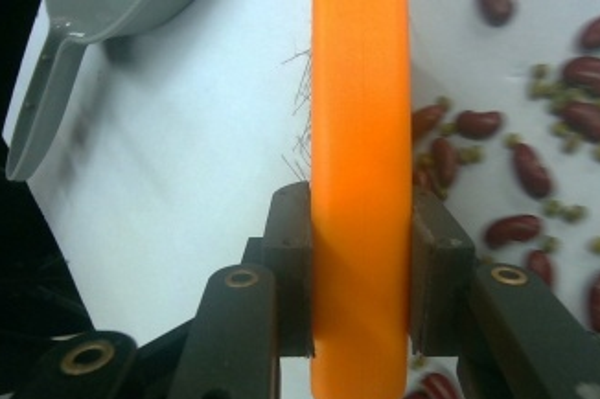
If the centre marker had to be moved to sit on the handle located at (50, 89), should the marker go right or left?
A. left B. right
A
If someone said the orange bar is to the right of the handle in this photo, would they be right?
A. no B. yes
B
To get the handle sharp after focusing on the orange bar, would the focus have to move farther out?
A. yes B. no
A
